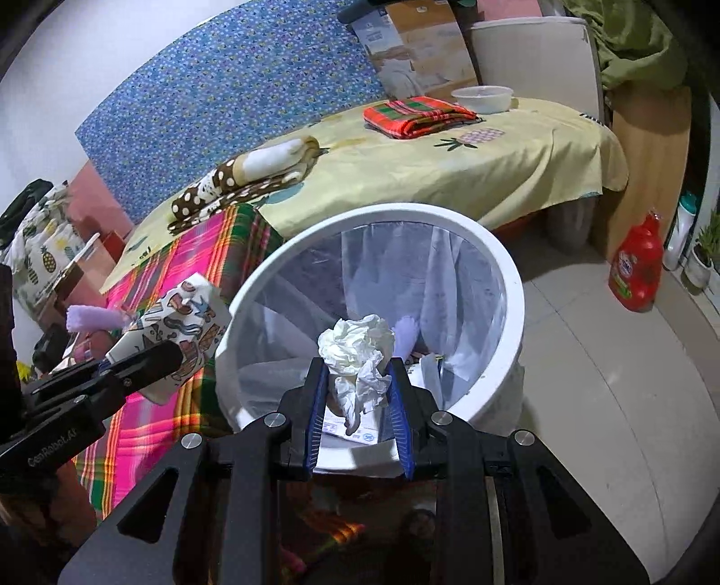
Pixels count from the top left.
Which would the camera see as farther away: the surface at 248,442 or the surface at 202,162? surface at 202,162
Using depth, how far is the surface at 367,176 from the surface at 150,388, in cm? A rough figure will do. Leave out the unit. 53
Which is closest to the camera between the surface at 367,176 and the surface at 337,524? surface at 337,524
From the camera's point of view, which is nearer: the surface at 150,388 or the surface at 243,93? surface at 150,388
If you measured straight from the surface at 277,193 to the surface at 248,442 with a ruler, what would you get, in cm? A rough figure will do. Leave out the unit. 67
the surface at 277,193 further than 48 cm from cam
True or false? True.
